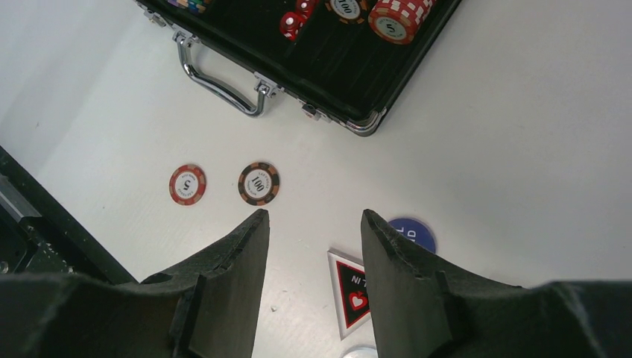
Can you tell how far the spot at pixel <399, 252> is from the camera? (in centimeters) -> Around 9.4cm.
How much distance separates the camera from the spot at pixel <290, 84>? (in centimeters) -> About 26.3cm from the camera.
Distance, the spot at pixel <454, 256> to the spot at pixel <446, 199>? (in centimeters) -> About 4.5cm.
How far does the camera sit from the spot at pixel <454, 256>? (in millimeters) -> The depth is 248mm.
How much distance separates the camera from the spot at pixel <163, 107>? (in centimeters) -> It's about 33.4cm away.
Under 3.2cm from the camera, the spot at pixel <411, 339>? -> Nope
